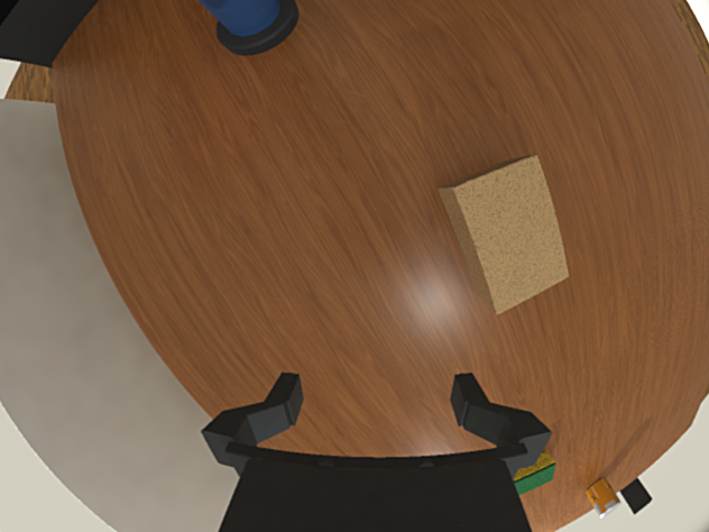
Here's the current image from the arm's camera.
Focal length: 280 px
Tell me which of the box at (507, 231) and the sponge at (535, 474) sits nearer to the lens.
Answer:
From the camera's viewpoint, the closer of the box at (507, 231) and the sponge at (535, 474) is the box.
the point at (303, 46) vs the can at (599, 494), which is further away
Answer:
Given the point at (303, 46) and the can at (599, 494), the farther one from the lens is the can at (599, 494).
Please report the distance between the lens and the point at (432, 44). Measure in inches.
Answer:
The camera sees the point at (432, 44) at a depth of 8in.
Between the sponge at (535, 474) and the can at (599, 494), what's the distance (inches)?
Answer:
The distance of the sponge at (535, 474) from the can at (599, 494) is about 17in.
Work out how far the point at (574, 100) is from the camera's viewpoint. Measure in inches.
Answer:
From the viewpoint of this photo, the point at (574, 100) is 8in away.
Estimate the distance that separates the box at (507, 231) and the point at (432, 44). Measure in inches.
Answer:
Between the box at (507, 231) and the point at (432, 44), the distance is 8in.
